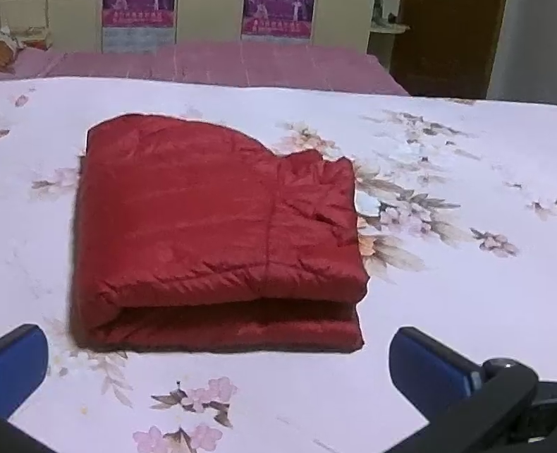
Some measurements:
Of the two, point (304, 343) and point (375, 11), the one nearest the camera is point (304, 343).
Of point (470, 140) and point (193, 195), nearest the camera position is point (193, 195).
Point (387, 418) appears at a camera distance of three hundred twenty-four millimetres.
